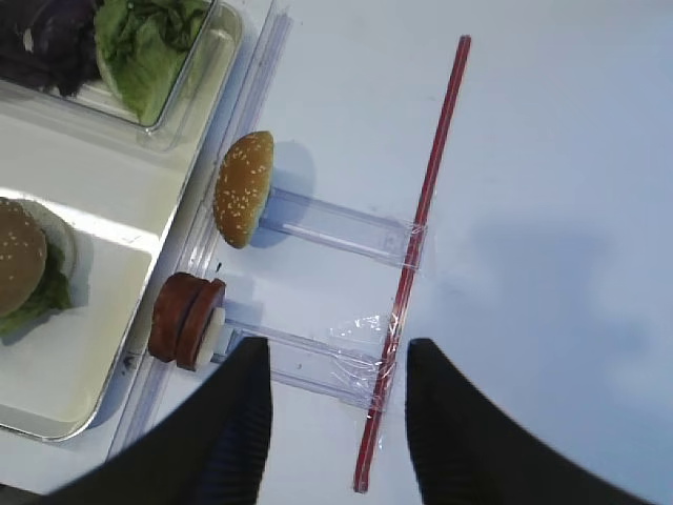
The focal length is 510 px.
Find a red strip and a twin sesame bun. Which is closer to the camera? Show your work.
Red strip: pixel (361, 481), depth: about 38.0 cm
Twin sesame bun: pixel (244, 179), depth: about 34.3 cm
Compare the depths: 34.3 < 38.0
Answer: twin sesame bun
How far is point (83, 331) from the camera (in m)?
0.391
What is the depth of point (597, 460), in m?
0.397
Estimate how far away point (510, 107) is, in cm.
47.0
